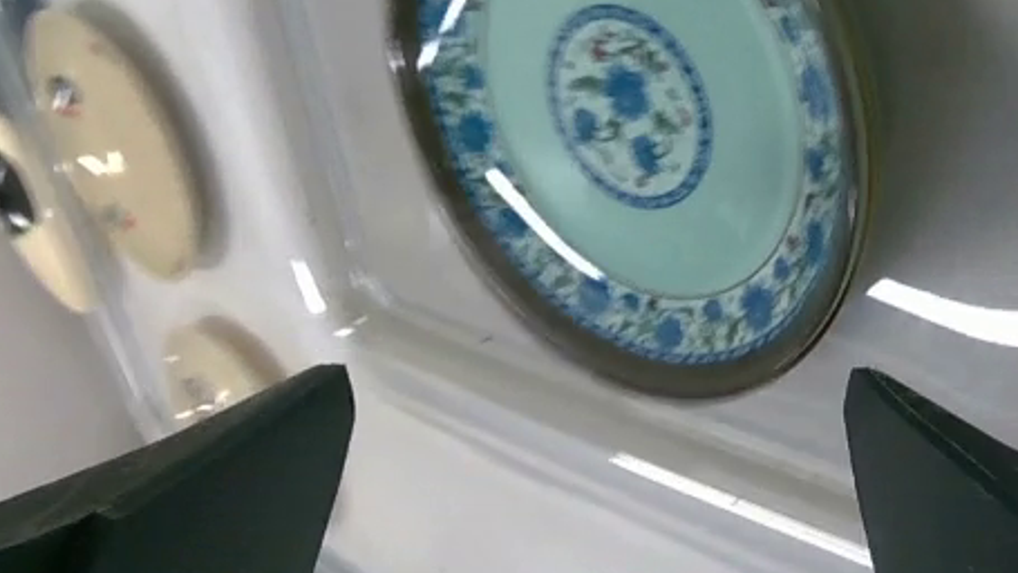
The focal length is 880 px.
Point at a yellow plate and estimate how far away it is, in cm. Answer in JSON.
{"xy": [112, 135], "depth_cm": 48.3}
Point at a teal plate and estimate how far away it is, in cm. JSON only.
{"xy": [632, 79], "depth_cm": 22.2}
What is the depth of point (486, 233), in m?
0.28
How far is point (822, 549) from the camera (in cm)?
28.0
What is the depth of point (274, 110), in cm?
37.4
